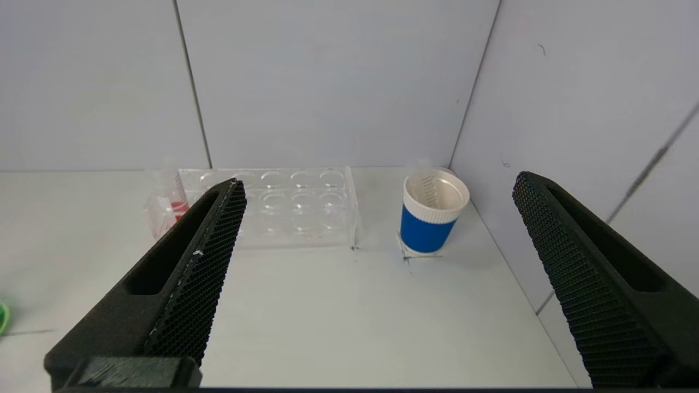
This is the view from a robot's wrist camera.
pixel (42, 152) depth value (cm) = 51.0
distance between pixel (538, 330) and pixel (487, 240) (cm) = 13.1
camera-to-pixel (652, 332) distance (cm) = 6.8
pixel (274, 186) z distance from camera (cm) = 47.1
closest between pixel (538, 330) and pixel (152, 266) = pixel (152, 266)
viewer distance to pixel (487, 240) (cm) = 48.1
